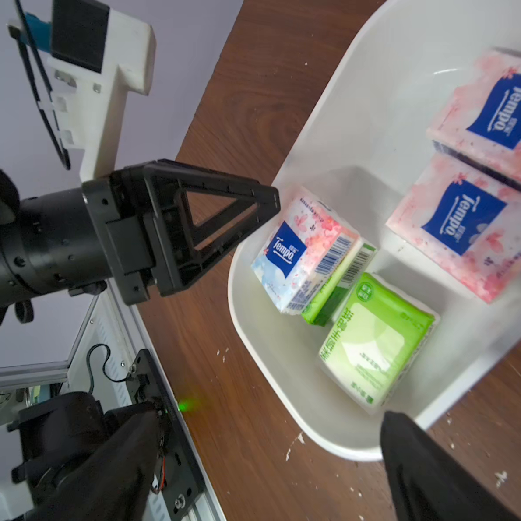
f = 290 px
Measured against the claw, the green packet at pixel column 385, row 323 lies right.
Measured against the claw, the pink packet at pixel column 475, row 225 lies right.
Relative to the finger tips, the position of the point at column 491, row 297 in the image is higher.
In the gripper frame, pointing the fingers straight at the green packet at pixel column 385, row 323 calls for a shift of 3.1 inches right and 1.1 inches down.
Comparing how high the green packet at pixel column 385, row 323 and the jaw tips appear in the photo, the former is higher.
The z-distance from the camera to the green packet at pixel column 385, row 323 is 7.4 inches.
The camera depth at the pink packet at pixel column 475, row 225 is 6.4 inches.
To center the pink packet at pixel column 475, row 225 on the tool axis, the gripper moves 4.6 inches right and 1.3 inches up.
